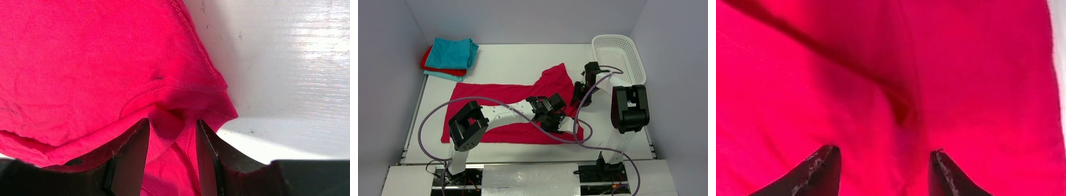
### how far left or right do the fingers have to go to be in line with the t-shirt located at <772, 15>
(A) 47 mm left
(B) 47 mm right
A

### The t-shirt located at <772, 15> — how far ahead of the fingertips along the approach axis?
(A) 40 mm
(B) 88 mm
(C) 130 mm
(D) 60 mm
D

